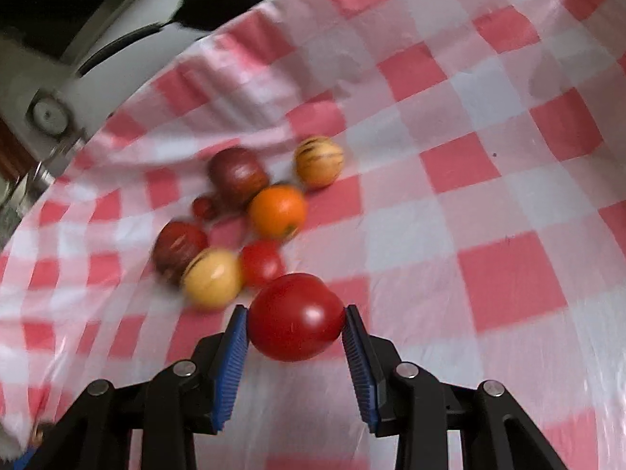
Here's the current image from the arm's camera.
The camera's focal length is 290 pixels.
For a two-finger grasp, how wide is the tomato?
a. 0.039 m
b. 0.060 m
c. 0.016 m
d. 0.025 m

a

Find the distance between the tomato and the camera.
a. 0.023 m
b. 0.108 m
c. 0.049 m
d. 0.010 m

b

